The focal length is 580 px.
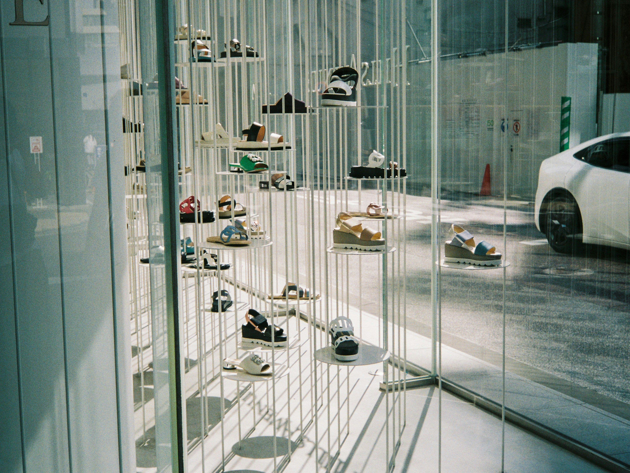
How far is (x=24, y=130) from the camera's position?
1.63 meters

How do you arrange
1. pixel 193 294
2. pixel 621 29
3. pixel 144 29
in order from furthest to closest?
pixel 193 294 → pixel 621 29 → pixel 144 29

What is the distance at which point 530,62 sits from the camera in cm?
323

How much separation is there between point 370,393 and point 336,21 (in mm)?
5964

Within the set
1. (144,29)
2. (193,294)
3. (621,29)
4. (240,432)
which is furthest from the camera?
(193,294)

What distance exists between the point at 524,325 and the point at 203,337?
237 centimetres

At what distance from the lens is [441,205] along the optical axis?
393 cm

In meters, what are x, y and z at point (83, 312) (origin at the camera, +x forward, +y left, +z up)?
(1.74, 0.70, -0.23)

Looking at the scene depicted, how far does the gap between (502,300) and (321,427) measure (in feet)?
4.25

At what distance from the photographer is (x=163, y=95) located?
5.82 ft

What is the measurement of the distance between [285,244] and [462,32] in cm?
179

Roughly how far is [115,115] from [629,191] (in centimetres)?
244

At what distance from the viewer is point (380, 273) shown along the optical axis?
21.4ft

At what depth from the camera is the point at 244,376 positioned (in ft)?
10.2

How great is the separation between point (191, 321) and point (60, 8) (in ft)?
14.3

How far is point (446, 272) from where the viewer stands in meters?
4.31

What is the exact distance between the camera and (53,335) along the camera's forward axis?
171cm

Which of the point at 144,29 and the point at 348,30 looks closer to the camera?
the point at 144,29

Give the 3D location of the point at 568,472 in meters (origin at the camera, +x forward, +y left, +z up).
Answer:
(2.85, -1.23, -1.14)

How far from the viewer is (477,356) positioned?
12.7 ft

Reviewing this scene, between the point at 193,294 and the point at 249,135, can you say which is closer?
the point at 249,135

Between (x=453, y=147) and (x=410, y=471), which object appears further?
(x=453, y=147)

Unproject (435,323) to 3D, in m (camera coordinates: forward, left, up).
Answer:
(4.01, -0.83, -0.60)
